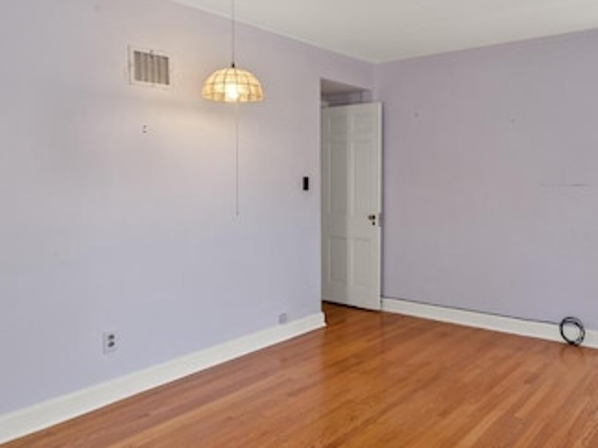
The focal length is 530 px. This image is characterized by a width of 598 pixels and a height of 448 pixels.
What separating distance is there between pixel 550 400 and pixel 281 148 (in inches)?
111

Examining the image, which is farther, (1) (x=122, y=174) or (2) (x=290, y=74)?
(2) (x=290, y=74)

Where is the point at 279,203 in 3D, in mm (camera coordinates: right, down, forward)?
(-138, -186, 4655)

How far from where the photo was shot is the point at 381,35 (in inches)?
178

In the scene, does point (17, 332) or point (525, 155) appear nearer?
point (17, 332)

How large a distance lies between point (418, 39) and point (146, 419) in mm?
3644

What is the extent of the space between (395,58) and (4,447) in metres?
4.46

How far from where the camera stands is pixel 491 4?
3.59 metres

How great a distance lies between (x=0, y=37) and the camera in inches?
119

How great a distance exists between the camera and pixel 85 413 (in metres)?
3.45

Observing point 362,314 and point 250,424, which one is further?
point 362,314

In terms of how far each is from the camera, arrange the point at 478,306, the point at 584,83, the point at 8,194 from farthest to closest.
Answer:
the point at 478,306 → the point at 584,83 → the point at 8,194

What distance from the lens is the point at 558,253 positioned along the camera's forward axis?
4.43 meters

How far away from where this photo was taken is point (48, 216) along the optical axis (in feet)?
10.7

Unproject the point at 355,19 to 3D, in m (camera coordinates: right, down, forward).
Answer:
(0.46, -1.61, 4.06)

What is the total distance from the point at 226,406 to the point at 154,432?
453 mm

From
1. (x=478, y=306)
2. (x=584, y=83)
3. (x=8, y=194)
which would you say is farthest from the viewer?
(x=478, y=306)

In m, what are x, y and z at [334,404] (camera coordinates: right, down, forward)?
(0.25, 1.12, 3.39)

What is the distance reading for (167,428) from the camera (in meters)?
3.20

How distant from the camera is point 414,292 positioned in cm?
546

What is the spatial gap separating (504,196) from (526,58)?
1261mm

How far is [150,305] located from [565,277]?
3347 mm

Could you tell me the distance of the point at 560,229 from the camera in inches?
173
